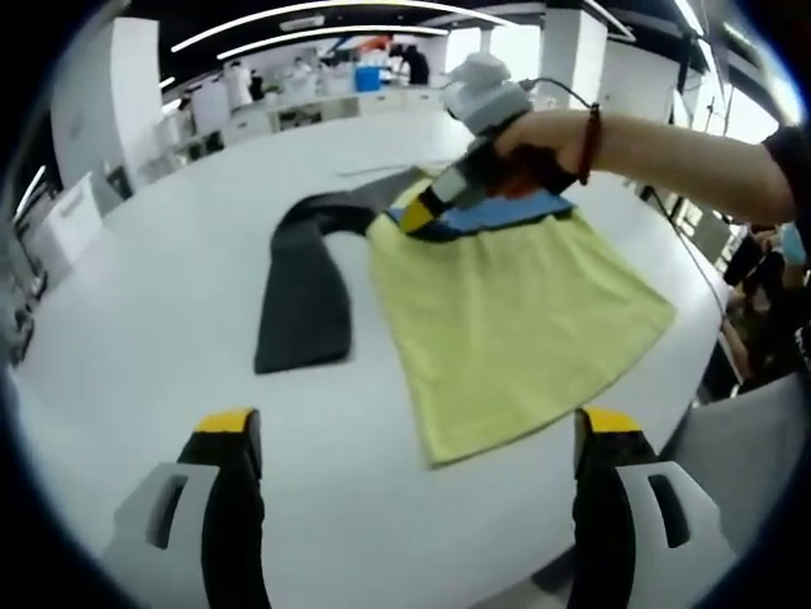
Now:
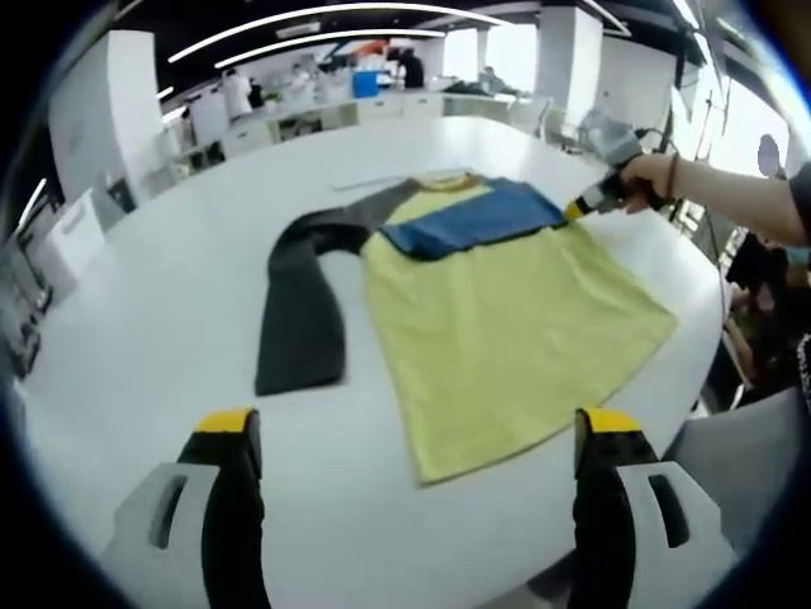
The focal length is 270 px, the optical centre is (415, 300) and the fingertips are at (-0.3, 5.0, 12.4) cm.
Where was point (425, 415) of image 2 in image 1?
[434, 393]
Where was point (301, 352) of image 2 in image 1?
[304, 330]
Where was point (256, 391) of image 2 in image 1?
[257, 369]
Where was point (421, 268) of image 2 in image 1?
[426, 249]
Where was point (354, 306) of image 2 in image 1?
[359, 284]
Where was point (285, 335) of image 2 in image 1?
[288, 312]
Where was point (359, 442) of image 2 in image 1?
[366, 420]
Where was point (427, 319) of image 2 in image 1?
[434, 298]
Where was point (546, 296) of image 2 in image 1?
[550, 280]
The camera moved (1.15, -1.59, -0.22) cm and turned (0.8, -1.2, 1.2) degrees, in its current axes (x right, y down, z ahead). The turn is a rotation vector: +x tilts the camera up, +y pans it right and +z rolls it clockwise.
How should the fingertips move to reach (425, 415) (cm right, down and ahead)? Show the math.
Match in image 1: (434, 393)
Lens distortion: too large to triangulate
Depth by eye ≈ 18.6 cm
Right of the camera ≈ 0.7 cm
Down from the camera ≈ 8.5 cm
Offset = (right, down, depth) − fingertips = (0.7, 8.5, 18.6) − (-0.3, 5.0, 12.4) = (1.0, 3.5, 6.2) cm
Would the fingertips close on that exact spot? no
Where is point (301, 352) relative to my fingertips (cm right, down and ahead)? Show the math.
Match in image 1: (304, 330)
Lens distortion: too large to triangulate
Depth by eye ≈ 22.0 cm
Right of the camera ≈ -10.1 cm
Down from the camera ≈ 4.6 cm
Offset = (right, down, depth) − fingertips = (-10.1, 4.6, 22.0) − (-0.3, 5.0, 12.4) = (-9.8, -0.4, 9.6) cm
Would the fingertips close on that exact spot? no
